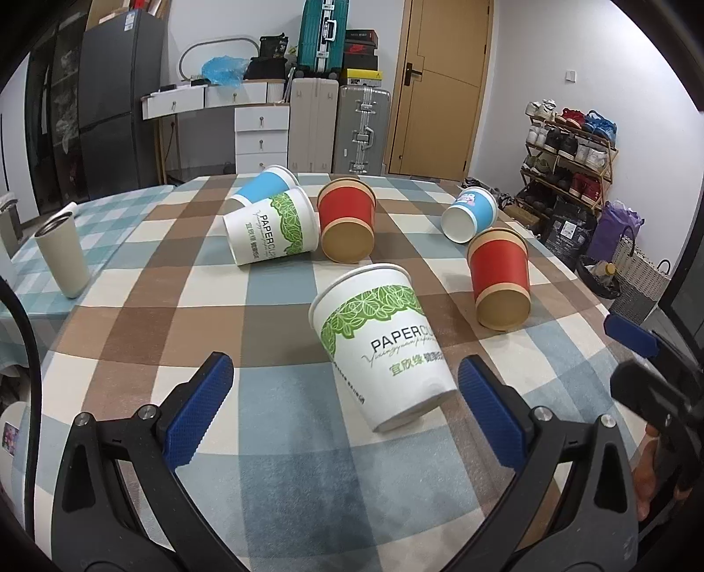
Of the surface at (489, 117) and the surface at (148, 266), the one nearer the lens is the surface at (148, 266).
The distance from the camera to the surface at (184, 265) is 26.1 centimeters.
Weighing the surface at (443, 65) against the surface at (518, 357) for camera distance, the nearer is the surface at (518, 357).
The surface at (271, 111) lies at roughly 141.6 centimeters from the camera.
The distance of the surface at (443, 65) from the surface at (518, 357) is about 271.3 centimeters.
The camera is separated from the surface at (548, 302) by 26.9 centimeters.
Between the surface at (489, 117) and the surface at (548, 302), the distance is 275.9 centimeters.
